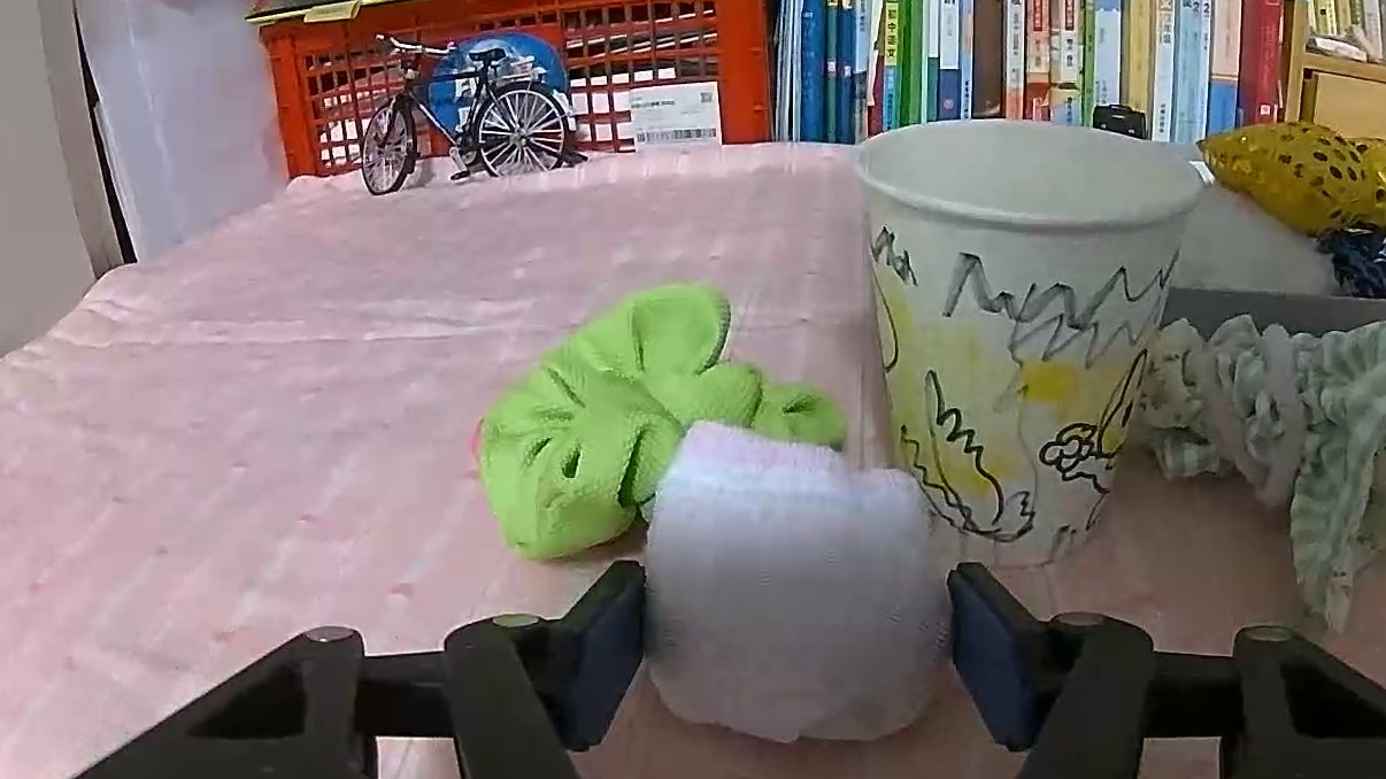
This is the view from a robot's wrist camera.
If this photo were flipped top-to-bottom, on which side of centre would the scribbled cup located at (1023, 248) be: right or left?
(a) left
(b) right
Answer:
b
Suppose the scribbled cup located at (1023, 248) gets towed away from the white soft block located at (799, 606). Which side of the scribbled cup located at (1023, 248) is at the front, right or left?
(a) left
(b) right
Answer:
b
